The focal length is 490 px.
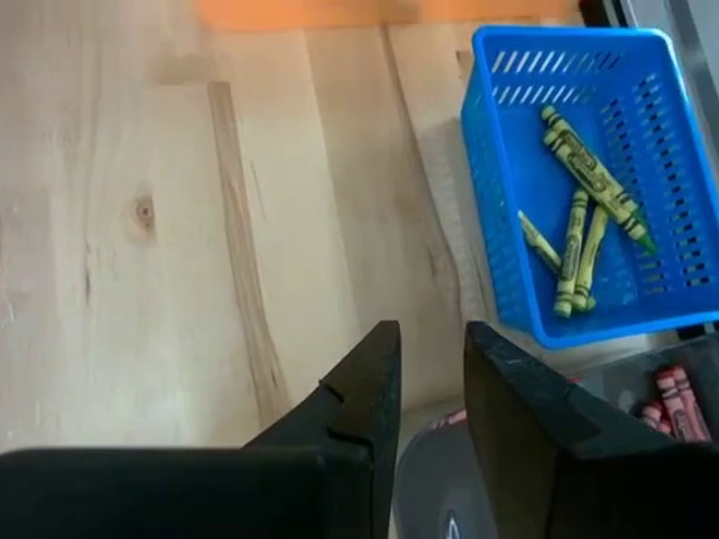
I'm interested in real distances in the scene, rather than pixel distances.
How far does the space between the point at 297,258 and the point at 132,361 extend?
8.7 cm

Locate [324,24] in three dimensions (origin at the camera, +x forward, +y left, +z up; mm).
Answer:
(275, 19, 138)

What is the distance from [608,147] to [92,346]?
292 mm

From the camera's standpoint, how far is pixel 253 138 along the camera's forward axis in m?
0.26

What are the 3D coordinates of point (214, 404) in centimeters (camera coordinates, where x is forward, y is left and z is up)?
(22.7, 6.5, -6.2)

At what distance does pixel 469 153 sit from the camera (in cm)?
26.8

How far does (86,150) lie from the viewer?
0.797 feet

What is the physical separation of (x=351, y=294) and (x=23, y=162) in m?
0.17

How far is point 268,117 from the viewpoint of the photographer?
0.26m

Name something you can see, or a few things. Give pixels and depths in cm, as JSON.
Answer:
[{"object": "blue bin", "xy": [608, 180], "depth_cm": 26.3}]

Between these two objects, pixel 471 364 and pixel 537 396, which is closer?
pixel 537 396

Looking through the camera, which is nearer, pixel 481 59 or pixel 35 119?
pixel 481 59

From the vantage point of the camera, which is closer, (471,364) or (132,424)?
(471,364)

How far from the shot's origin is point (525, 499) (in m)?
0.07

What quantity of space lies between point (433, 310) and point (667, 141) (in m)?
0.15

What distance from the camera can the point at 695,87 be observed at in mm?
1383

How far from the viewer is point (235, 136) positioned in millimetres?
255

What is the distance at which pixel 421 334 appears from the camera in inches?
9.77
